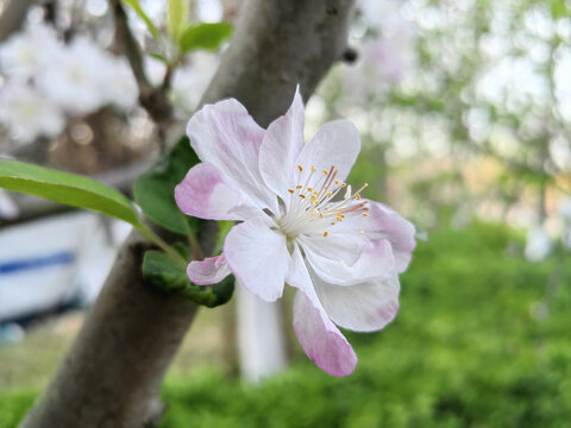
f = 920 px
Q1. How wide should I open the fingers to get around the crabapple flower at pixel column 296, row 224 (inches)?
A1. 1.8 inches.

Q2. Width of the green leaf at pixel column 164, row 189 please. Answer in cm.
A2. 1.6 centimeters.

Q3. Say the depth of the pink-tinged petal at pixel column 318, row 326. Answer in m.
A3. 0.136 meters.

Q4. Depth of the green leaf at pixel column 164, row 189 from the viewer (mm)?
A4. 163 millimeters.

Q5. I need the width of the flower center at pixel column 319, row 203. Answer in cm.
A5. 1.2 centimeters.

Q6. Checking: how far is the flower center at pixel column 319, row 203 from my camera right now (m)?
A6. 0.161 meters.

